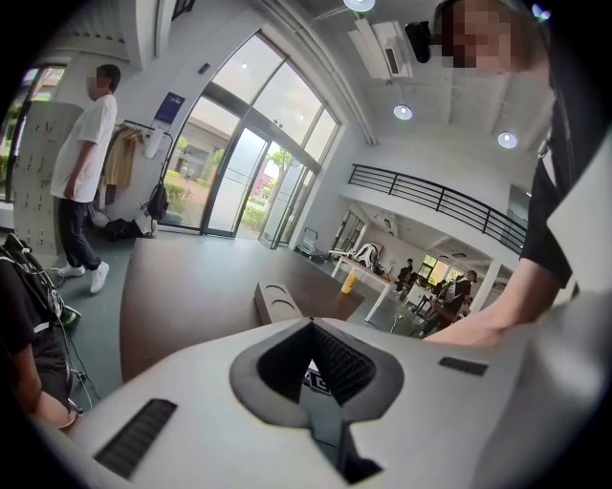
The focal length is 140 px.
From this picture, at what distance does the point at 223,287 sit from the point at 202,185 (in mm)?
2694

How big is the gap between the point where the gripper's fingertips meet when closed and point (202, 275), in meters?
0.61

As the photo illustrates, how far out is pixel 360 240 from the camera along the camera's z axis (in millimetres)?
7352

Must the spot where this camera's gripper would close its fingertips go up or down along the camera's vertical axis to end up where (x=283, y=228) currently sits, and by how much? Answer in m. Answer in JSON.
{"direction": "up", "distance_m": 0.452}

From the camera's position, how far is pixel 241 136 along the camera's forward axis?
2327 mm

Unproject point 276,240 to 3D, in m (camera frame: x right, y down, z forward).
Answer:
(-0.776, -0.123, 3.397)

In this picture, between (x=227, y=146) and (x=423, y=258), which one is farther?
(x=423, y=258)

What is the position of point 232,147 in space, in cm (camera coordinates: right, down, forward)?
(-148.8, -191.0, 230.3)

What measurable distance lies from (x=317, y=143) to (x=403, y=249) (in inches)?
247.12

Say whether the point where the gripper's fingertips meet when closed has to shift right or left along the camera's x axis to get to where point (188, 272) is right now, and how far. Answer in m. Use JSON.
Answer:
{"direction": "left", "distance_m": 0.495}

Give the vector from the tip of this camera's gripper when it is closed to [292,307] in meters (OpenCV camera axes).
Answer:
(-0.067, 0.160, 0.364)

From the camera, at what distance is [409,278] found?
251.49 inches

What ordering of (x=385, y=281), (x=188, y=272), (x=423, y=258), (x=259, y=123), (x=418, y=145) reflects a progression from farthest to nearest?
(x=423, y=258) > (x=418, y=145) > (x=259, y=123) > (x=385, y=281) > (x=188, y=272)

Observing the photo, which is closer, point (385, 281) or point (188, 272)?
point (188, 272)

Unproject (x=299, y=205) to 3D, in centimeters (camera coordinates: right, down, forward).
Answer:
(-28.7, -119.8, 426.5)

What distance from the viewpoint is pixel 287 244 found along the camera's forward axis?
448.7 centimetres

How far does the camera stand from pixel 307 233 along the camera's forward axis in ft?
14.26

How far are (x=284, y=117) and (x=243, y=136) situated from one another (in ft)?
3.68

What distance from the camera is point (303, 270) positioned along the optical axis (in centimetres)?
106.4

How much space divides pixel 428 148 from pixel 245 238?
246.15 inches

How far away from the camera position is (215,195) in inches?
97.48

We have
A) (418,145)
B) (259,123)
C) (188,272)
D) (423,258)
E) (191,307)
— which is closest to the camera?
(191,307)

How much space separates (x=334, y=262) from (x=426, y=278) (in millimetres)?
5180

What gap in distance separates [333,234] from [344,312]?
201.29 inches

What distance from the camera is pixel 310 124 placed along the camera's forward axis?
327.4 centimetres

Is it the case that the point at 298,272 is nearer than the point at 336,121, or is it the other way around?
the point at 298,272

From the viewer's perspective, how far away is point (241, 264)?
0.76 metres
